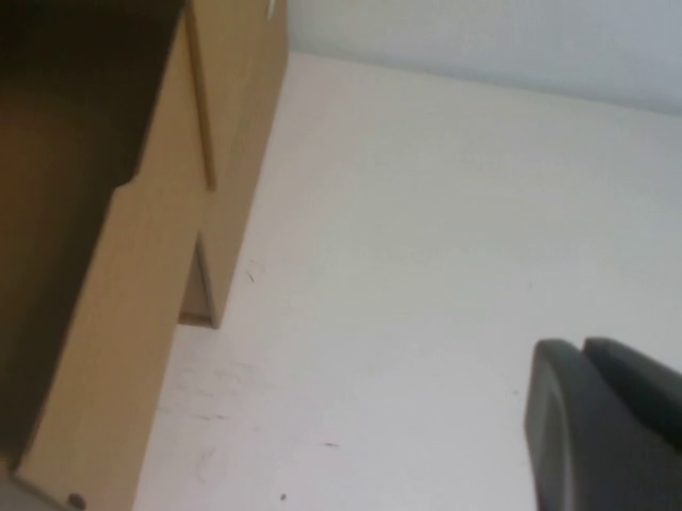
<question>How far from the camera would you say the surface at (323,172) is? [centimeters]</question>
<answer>61.8</answer>
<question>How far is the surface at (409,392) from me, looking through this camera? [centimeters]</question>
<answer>47.5</answer>
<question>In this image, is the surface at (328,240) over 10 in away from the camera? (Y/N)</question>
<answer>Y.</answer>
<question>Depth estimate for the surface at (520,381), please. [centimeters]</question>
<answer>48.3</answer>
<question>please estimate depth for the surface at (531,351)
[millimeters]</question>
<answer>500</answer>
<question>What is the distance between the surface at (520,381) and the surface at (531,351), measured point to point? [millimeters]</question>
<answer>29</answer>
